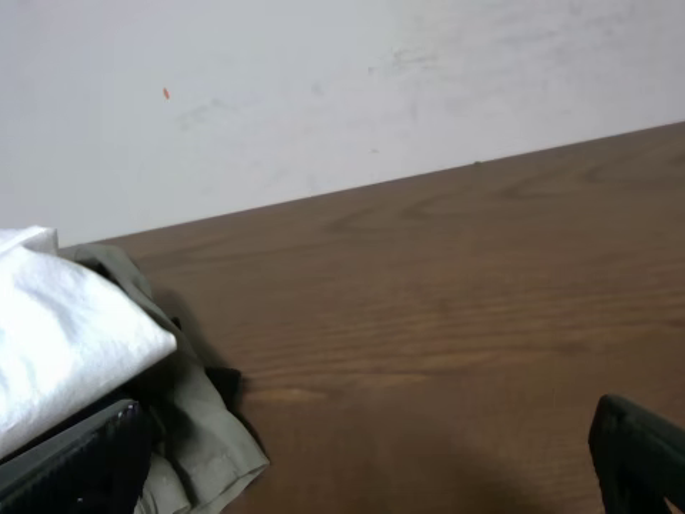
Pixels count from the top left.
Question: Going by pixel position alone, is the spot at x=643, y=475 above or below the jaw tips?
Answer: below

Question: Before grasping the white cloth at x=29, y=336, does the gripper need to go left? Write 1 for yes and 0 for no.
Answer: 1

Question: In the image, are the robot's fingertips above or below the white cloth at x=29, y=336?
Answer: below

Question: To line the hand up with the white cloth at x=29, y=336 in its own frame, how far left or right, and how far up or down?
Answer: left: 148 millimetres; down: 50 millimetres

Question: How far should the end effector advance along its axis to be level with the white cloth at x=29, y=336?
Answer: 98 millimetres

